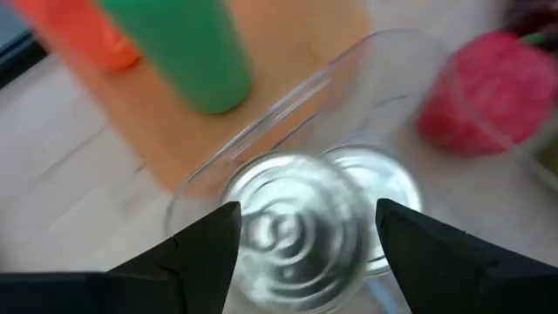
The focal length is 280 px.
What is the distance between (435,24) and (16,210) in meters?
0.421

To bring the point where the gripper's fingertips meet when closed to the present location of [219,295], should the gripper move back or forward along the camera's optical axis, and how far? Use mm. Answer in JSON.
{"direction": "back", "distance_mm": 28}

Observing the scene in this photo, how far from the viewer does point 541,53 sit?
0.202m

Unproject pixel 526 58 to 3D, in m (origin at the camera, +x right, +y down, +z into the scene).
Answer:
(0.160, -0.067, 0.183)

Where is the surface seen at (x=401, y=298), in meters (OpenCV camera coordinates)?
(0.089, 0.103, 0.208)

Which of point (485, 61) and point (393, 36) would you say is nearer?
point (485, 61)

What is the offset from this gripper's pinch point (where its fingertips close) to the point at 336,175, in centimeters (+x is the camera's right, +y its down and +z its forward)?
(1.8, -1.1, 3.4)

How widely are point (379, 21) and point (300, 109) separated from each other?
0.400 feet

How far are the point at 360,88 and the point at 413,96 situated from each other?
4.7 centimetres

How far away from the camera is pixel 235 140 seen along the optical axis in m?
0.250

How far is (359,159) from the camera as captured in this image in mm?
191

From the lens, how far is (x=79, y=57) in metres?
0.285

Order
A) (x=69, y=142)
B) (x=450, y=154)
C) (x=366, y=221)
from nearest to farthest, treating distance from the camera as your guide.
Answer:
(x=366, y=221) → (x=450, y=154) → (x=69, y=142)

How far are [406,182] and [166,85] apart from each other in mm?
228

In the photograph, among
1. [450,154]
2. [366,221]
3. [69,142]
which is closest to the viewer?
[366,221]

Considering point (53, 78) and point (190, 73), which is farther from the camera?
point (53, 78)

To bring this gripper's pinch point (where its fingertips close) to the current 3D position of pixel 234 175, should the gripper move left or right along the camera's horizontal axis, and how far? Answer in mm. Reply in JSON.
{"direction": "left", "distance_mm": 36}

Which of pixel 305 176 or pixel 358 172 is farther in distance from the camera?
pixel 358 172

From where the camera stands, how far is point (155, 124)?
261mm

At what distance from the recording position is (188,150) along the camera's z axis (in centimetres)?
25.2

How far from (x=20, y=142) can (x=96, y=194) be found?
0.099m

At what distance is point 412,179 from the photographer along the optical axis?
0.611 ft

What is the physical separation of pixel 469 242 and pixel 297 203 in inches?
3.24

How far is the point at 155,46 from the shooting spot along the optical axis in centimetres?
16.2

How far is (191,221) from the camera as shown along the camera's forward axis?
0.233m

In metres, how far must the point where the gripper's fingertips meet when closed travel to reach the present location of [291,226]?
0.034

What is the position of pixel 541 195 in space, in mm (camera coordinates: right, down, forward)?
(205, 28, 220)
